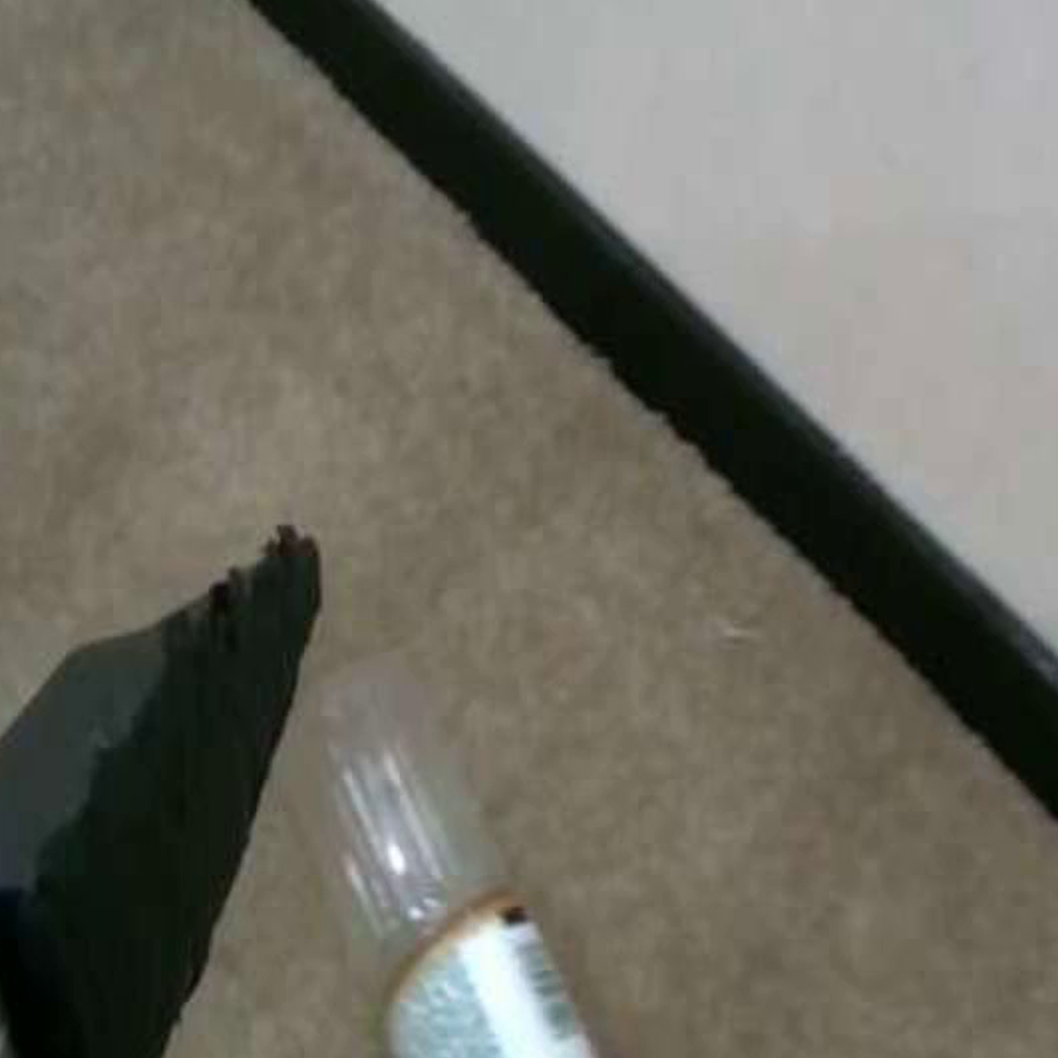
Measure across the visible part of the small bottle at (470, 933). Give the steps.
Physical span ~ 5.1 cm
Opposite edges: (371, 976), (526, 909)
Span in pixels = sqrt((526 - 371)**2 + (976 - 909)**2) = 169 px
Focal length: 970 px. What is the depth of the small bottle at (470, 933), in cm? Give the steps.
Distance = focal length * physical span / span in pixels = 970 * 5.1 / 169 = 29.3 cm
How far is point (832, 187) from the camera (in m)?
0.365
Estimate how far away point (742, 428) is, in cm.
43.5
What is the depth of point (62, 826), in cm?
7.5
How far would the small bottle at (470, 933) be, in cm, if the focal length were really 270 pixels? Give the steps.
Distance = focal length * physical span / span in pixels = 270 * 5.1 / 169 = 8.1 cm
